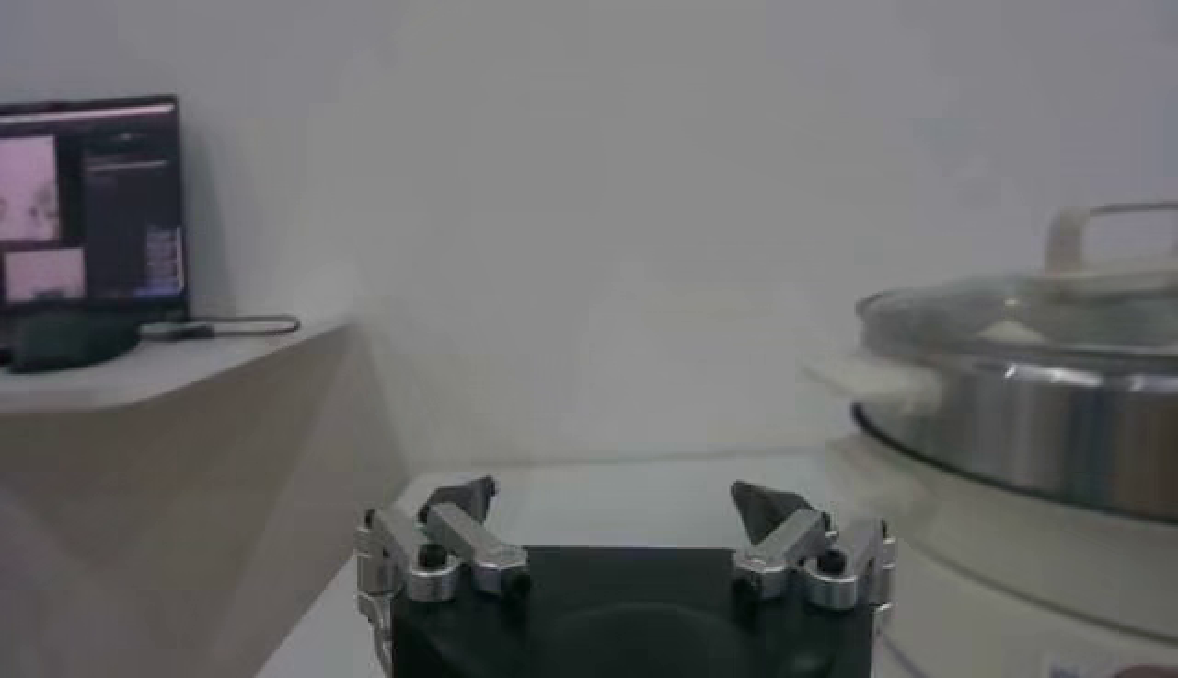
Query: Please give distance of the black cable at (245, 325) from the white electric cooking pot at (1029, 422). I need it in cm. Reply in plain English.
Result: They're about 62.7 centimetres apart.
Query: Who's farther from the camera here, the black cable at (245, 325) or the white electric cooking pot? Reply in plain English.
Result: That's the black cable.
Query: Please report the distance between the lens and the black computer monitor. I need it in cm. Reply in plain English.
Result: Its depth is about 67.7 centimetres.
